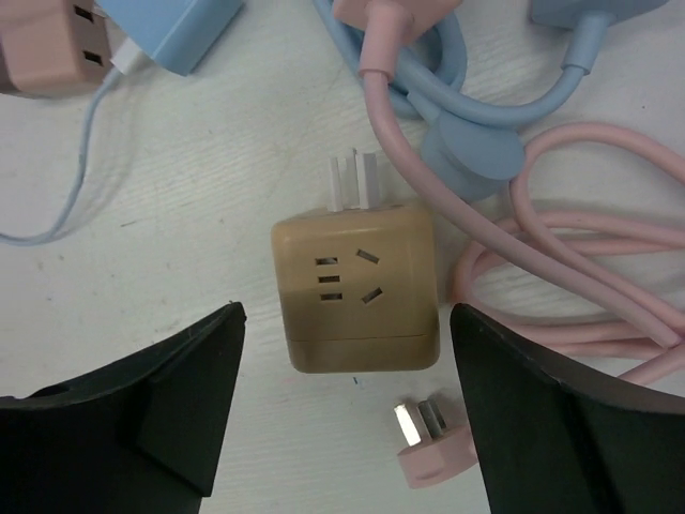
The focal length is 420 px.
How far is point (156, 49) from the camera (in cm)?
16.7
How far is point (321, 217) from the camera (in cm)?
14.5
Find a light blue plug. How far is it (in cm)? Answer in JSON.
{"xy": [174, 31], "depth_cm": 16.5}
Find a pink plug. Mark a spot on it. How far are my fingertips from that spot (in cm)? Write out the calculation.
Where the fingertips would meet: pixel (347, 314), depth: about 14.9 cm
Pink plug: pixel (439, 455), depth: about 18.4 cm
Ahead = object depth - fingertip depth = 18.4 - 14.9 = 3.5 cm
Right of the fingertips: about 4.0 cm
Down from the fingertips: about 6.6 cm
Total distance = sqrt(ahead^2 + right^2 + down^2) = sqrt(3.5^2 + 4.0^2 + 6.6^2) = 8.5 cm
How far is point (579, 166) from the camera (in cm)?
17.3
